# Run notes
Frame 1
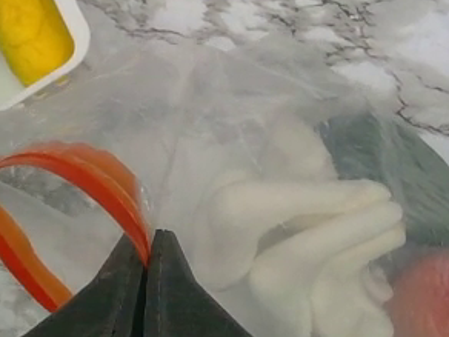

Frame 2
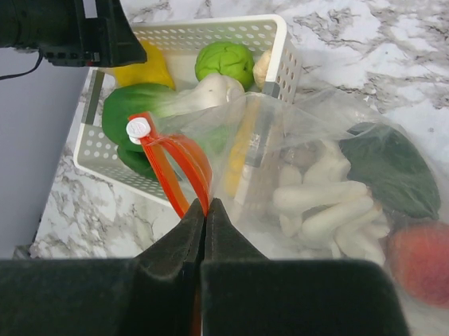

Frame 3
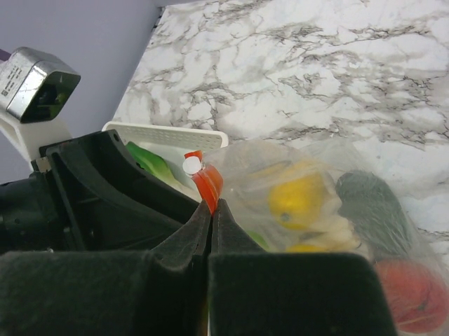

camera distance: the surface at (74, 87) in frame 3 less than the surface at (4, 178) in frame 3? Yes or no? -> yes
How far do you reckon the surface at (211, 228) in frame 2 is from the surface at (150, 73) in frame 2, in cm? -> around 37.8cm
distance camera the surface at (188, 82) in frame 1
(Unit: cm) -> around 39.3cm
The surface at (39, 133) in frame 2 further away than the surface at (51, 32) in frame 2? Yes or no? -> yes
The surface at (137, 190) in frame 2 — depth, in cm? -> around 38.8cm
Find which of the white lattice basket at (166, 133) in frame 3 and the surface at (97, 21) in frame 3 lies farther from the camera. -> the surface at (97, 21) in frame 3
